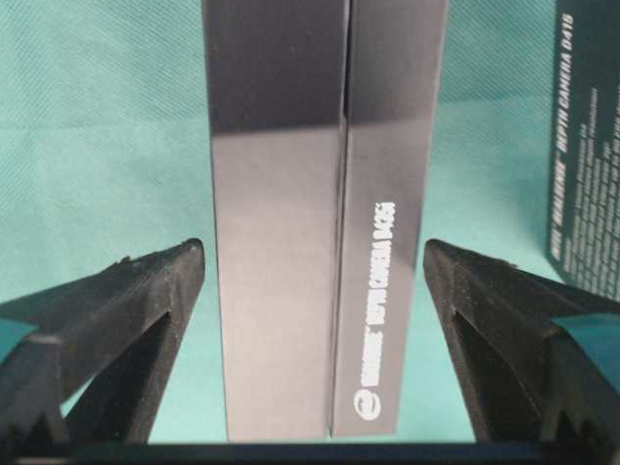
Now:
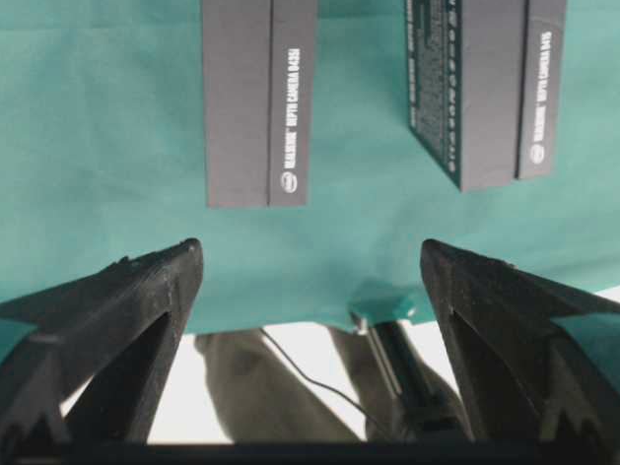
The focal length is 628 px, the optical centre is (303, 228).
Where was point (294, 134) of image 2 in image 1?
[379, 336]
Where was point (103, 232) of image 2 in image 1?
hidden
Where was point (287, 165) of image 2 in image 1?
[365, 380]
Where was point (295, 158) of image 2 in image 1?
[379, 370]
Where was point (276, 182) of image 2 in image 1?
[345, 405]
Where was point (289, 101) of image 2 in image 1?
[372, 287]
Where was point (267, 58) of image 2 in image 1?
[334, 218]
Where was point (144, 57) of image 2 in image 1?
[143, 166]
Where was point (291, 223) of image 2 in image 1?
hidden
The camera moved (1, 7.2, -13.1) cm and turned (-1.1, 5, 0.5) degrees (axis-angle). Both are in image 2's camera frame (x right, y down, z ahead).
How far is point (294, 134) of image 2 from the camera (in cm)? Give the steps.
Match in image 1: (379, 336)
Lens distortion: small
Corrected for the turn = (379, 336) rotated by (1.1, -5, -0.5) degrees = (325, 323)
Shift in y = 323 - 134 = 189 px
Pixels from centre = 323 - 228 = 95 px
Depth = (focal length * move down - pixels from centre * move ahead) / shift = (628 * 7.2 - 95 * (-13.1)) / 189 = (4521.6 - (-1244.5)) / 189 = 5766.1 / 189 = 30.5 cm
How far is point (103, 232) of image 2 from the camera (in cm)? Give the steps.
Match in image 1: hidden, so can't triangulate
Estimated depth: about 41.8 cm
